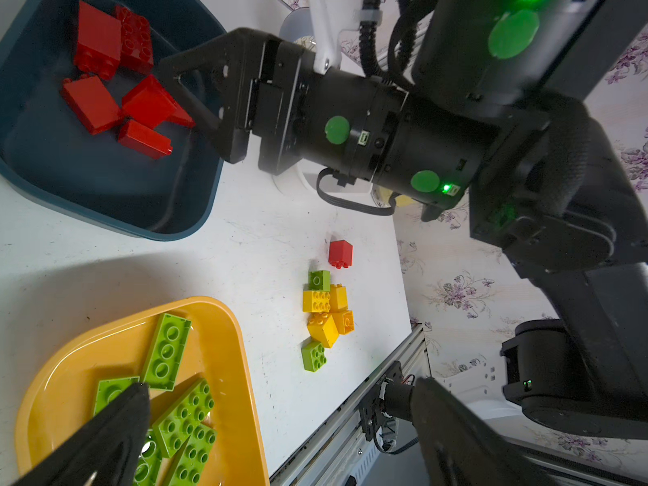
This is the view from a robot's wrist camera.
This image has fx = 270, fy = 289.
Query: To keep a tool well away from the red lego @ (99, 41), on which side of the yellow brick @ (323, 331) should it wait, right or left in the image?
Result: right
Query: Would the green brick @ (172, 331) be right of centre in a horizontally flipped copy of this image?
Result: yes
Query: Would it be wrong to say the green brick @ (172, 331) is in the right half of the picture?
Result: yes
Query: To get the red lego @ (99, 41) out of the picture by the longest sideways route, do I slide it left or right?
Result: right
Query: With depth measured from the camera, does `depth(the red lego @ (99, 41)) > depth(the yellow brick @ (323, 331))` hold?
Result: no
